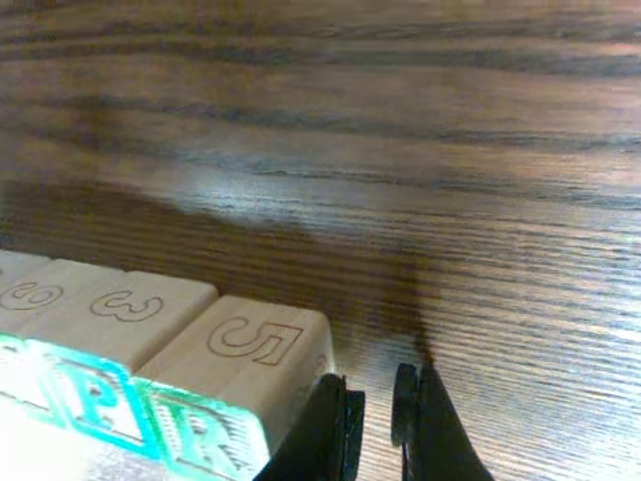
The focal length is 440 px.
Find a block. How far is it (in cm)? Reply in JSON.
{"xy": [226, 381], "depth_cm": 8.4}
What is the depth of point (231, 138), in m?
0.088
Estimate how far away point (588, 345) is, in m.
0.080
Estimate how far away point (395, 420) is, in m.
0.090
